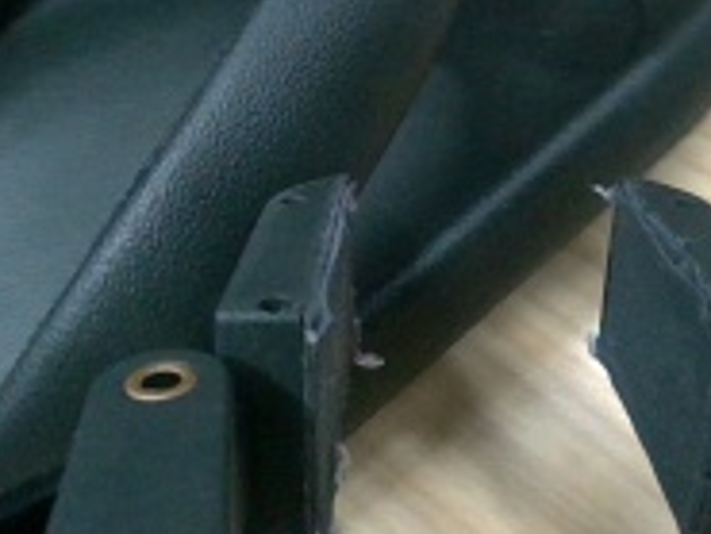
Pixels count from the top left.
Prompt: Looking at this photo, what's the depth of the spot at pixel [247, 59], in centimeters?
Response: approximately 10 centimeters

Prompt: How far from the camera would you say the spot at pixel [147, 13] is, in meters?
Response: approximately 0.18 meters

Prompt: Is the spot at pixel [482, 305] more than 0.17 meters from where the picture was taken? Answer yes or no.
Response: no

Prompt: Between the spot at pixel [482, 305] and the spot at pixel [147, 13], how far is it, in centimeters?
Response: approximately 11 centimeters

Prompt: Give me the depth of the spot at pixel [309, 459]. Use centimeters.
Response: approximately 8 centimeters

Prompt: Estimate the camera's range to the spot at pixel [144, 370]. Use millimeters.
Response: approximately 73 millimeters

